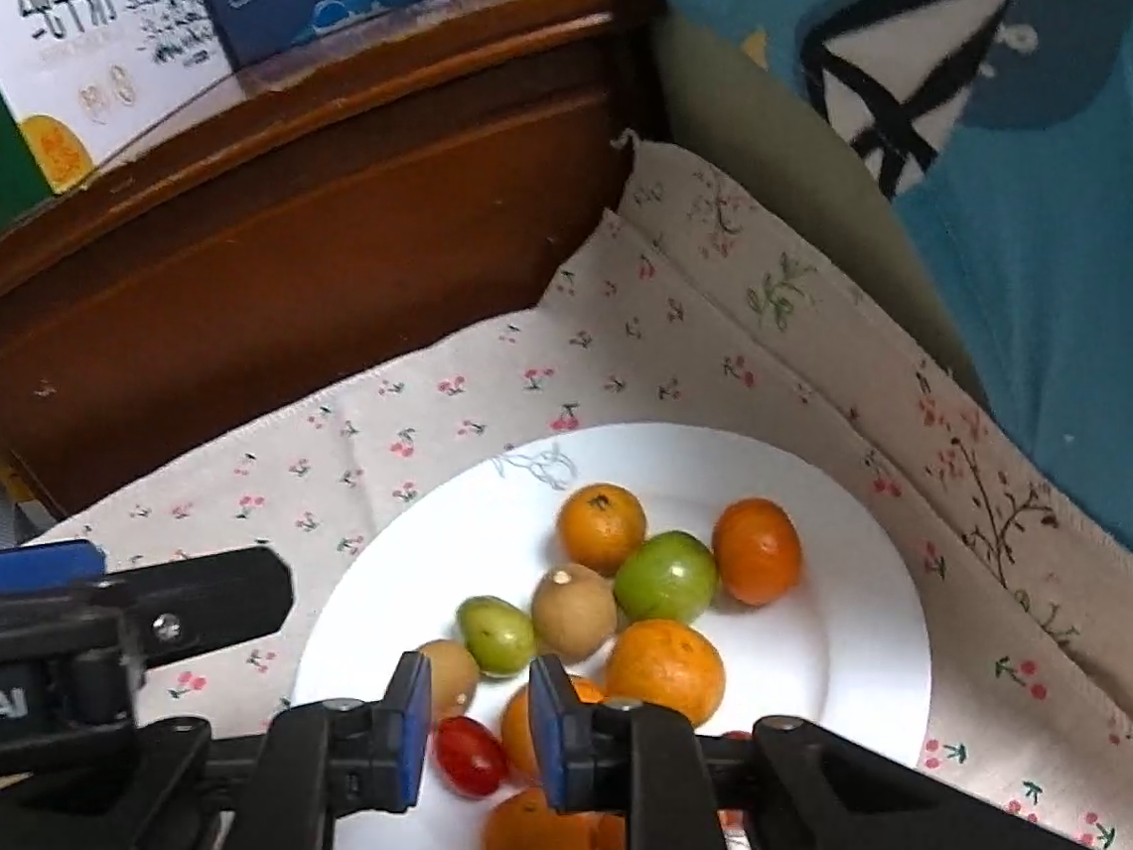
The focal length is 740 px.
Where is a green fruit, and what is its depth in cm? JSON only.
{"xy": [671, 575], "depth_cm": 21.7}
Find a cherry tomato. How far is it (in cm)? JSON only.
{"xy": [473, 764], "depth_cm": 20.3}
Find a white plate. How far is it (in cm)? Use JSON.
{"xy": [837, 651], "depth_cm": 19.9}
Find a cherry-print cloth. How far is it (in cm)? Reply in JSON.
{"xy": [1090, 709], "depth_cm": 13.8}
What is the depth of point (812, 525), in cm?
23.0
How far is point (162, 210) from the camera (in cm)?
34.2
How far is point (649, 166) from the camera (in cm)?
32.4
